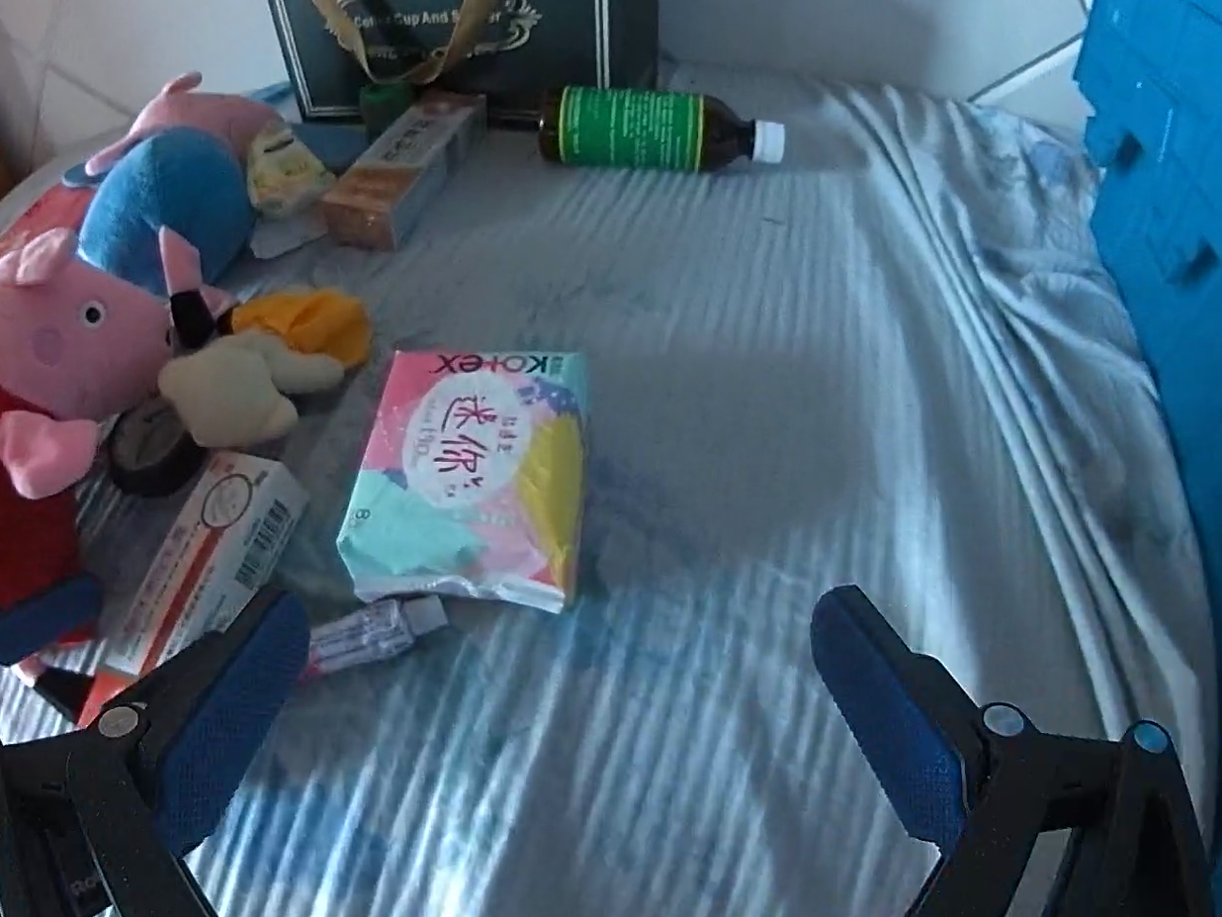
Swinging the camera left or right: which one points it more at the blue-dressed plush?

left

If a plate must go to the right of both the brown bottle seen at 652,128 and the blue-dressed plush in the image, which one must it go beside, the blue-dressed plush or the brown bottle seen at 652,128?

the brown bottle

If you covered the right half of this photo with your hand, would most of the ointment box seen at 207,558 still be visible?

yes

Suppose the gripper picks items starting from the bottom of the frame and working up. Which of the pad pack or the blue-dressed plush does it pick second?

the blue-dressed plush

